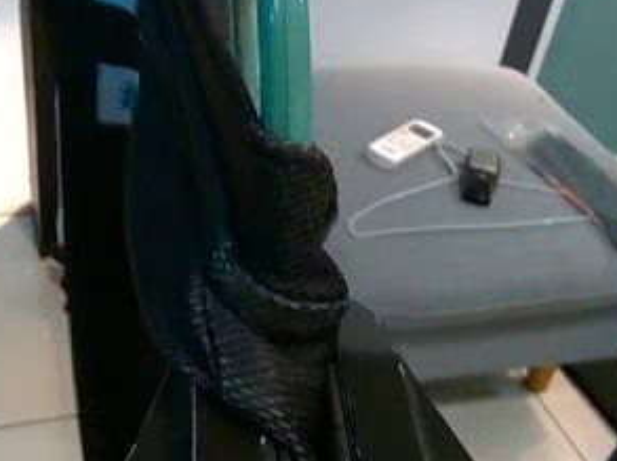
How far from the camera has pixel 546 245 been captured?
3.238 feet

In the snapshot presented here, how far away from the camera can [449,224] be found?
986 mm

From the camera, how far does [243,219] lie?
0.078 metres

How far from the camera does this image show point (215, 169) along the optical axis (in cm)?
7.9

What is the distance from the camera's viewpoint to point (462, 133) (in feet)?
3.673

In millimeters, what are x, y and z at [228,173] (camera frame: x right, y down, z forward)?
(-8, -5, 79)

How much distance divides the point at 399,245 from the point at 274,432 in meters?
0.892

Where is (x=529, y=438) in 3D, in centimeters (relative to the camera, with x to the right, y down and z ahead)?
(29.2, 27.7, 119.0)

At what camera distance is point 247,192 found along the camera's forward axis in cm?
7.8

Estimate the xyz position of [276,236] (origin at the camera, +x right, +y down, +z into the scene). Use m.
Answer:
(-0.003, 0.000, 0.078)

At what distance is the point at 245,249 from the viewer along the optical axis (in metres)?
0.079

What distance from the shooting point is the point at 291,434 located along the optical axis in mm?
74

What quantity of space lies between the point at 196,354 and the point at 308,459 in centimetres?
1.3

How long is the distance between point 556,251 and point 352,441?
3.114 ft

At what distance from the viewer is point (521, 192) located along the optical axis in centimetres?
104.0
